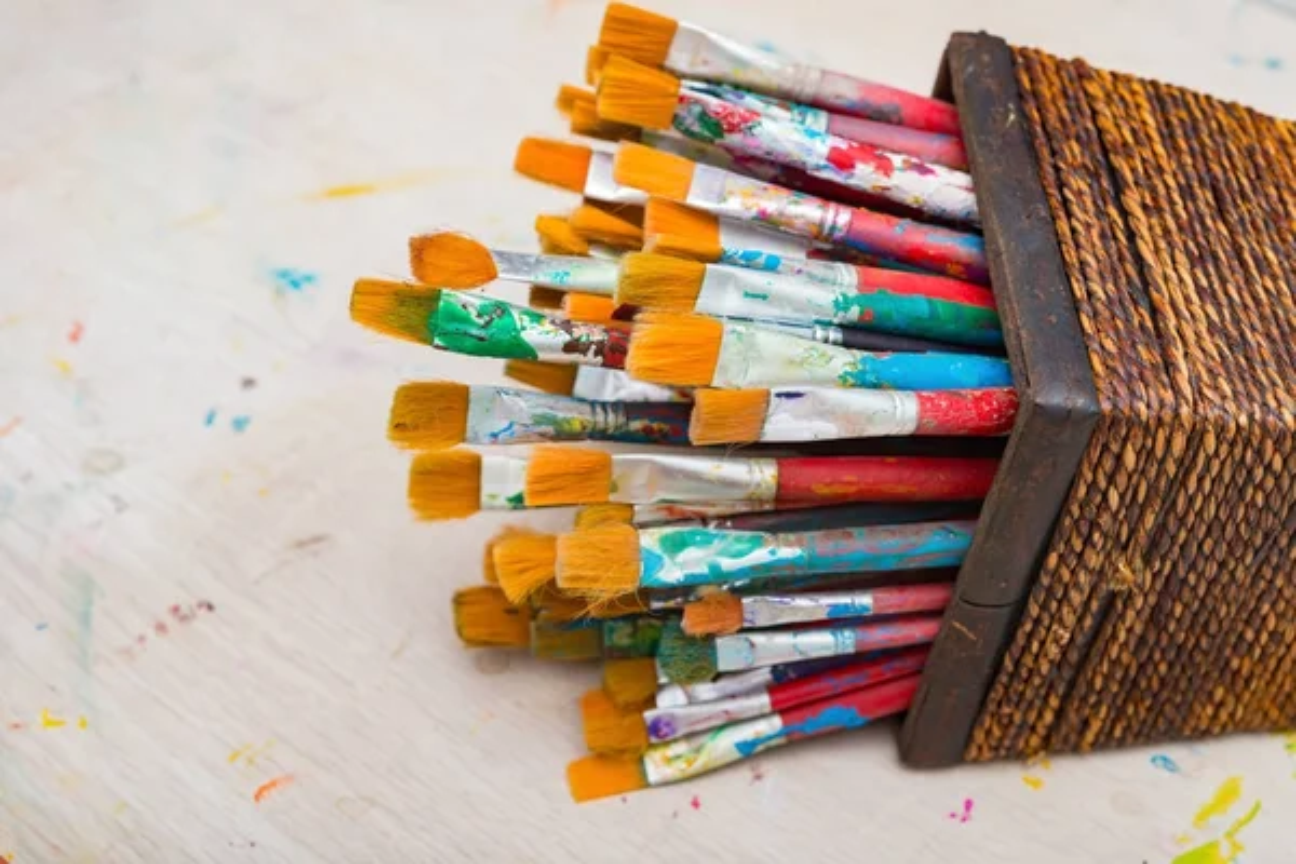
140 centimeters — is the paintbrush at (746, 476) closer than that to the camera? Answer yes or no.
yes

Work out how far the brush bristle at (675, 348) is from the camera's viewpoint.
about 70.0 centimeters

please estimate depth for the red brush handle at (884, 478)
about 74.9 centimeters

